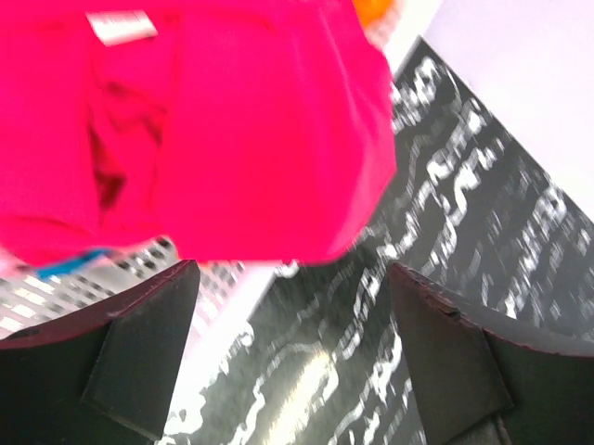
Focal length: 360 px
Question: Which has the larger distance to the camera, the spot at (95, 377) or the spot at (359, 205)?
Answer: the spot at (359, 205)

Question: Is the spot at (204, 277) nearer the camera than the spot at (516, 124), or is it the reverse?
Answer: the spot at (204, 277)

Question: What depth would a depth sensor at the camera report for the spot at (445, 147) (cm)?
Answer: about 37.9 centimeters

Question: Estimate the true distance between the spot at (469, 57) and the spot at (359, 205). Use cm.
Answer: about 25.6 centimeters

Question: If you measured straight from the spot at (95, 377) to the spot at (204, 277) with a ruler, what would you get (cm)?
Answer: about 15.9 centimeters

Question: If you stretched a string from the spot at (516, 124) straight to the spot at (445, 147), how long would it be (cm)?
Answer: about 9.3 centimeters

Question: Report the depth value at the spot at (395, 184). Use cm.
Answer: about 35.8 centimeters

